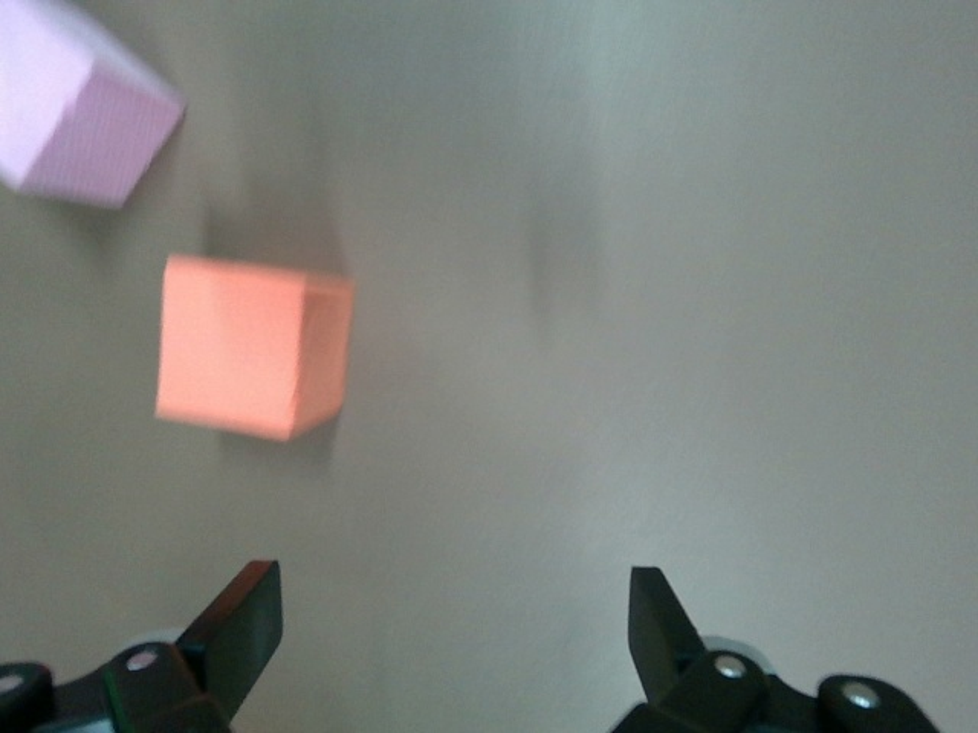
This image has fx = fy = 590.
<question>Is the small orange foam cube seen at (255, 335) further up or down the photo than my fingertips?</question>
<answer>Up</answer>
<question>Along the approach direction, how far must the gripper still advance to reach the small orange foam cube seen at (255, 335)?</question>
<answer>7.9 centimetres</answer>
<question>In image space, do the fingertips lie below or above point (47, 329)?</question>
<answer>Below</answer>
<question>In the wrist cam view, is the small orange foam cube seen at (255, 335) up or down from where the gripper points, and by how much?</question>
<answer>Up by 7.1 centimetres</answer>
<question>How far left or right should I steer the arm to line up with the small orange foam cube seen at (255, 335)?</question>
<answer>Left by 8.5 centimetres</answer>
